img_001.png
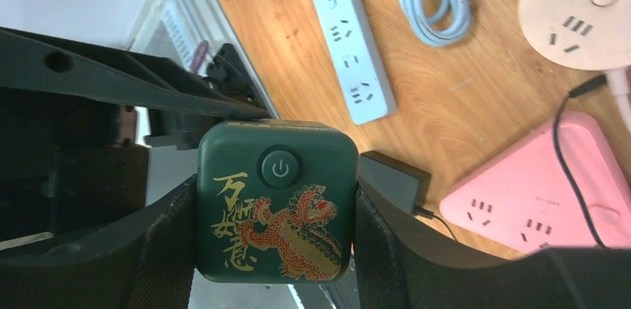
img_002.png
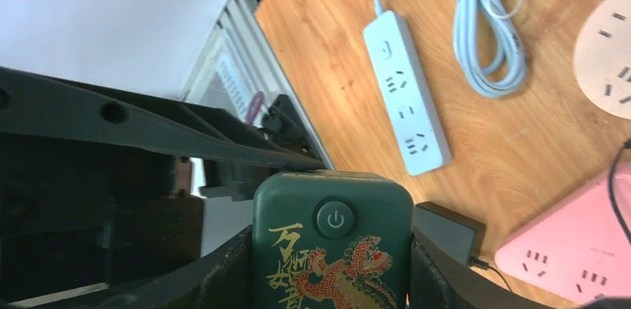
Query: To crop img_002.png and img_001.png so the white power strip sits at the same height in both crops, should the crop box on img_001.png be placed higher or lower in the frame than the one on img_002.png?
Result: higher
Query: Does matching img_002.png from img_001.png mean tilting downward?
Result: no
